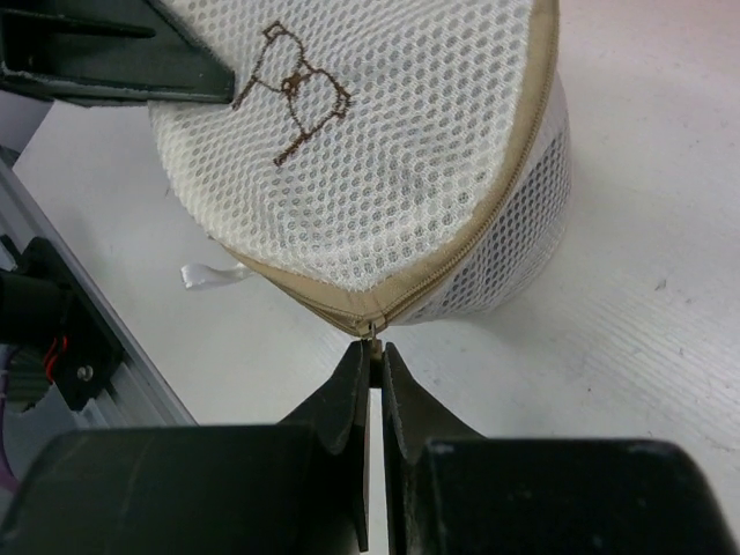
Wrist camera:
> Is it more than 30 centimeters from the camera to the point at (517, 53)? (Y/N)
N
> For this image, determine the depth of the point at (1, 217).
52.8 centimeters
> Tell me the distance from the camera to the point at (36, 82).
17.1 centimeters
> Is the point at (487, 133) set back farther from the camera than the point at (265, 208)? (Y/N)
N
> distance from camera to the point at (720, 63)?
25.2 centimeters
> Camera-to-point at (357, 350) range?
13.5 centimeters
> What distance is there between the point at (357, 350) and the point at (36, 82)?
16.1 centimeters
